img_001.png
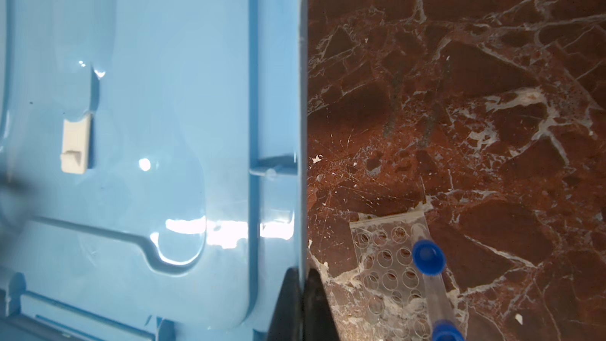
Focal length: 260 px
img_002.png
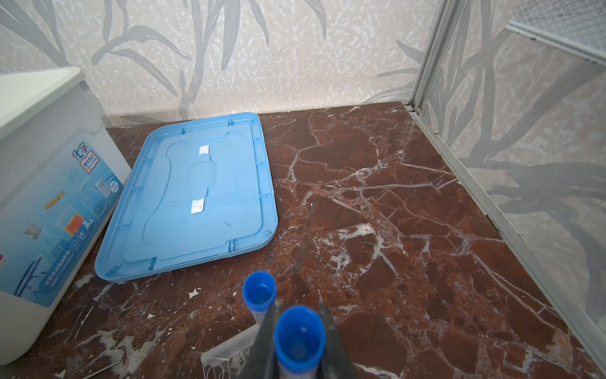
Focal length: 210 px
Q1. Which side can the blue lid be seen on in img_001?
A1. Right

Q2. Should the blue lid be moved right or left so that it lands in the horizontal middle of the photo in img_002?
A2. Right

